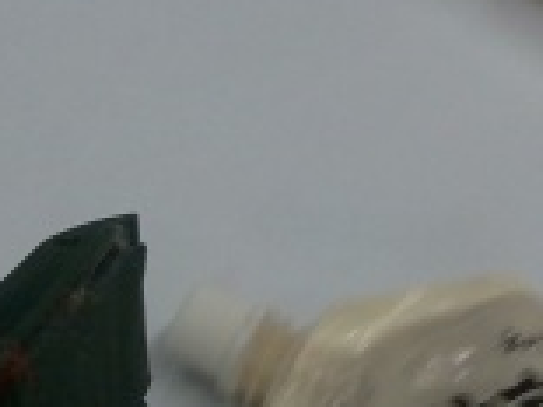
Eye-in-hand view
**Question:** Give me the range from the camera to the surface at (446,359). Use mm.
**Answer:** Its depth is about 160 mm.

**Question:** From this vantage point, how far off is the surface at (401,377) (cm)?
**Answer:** 15.7 cm from the camera.

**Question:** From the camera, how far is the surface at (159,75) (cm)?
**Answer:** Estimated at 24.9 cm.

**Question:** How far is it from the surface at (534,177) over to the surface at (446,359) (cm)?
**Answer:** Around 8.5 cm.

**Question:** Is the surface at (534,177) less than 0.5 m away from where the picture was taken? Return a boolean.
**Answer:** True

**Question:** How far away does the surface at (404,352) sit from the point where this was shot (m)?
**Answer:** The depth is 0.164 m.

